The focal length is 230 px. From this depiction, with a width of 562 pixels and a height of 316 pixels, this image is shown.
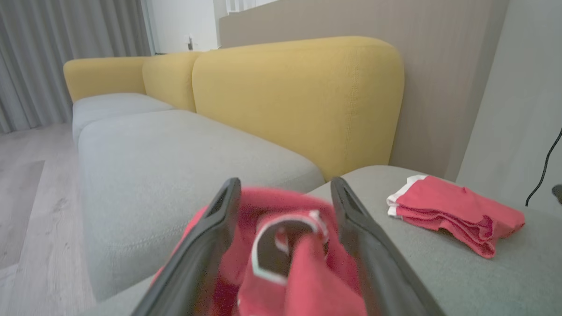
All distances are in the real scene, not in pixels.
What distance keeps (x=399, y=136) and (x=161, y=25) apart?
2.59m

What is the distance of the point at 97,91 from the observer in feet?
6.66

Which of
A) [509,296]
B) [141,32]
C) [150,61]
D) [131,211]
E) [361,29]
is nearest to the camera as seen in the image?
[509,296]

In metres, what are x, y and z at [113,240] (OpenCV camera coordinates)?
(-0.288, 0.141, 0.384)

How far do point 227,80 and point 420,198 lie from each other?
0.94 m

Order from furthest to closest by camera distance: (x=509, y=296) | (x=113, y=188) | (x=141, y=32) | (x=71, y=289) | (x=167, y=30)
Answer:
(x=141, y=32) > (x=167, y=30) > (x=71, y=289) > (x=113, y=188) > (x=509, y=296)

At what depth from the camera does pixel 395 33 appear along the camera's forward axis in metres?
0.76

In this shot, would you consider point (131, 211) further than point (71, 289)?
No

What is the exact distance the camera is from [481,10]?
58.8 centimetres

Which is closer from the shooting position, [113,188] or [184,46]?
[113,188]

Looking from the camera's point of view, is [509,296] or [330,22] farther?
[330,22]

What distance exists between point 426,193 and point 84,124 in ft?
5.05

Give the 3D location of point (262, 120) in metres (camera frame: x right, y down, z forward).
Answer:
(-0.070, -0.145, 0.906)

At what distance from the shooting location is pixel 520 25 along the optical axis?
0.65 meters

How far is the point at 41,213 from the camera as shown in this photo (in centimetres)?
97.7

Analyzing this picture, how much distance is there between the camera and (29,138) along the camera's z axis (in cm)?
199.4

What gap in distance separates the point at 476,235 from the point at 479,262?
0.03m

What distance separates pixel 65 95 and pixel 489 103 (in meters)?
3.56

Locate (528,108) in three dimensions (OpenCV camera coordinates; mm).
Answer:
(776, -156, 674)

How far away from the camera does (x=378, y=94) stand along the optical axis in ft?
2.12

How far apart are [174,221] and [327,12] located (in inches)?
37.79

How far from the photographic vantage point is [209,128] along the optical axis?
0.92m

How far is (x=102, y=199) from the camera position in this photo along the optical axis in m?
0.48
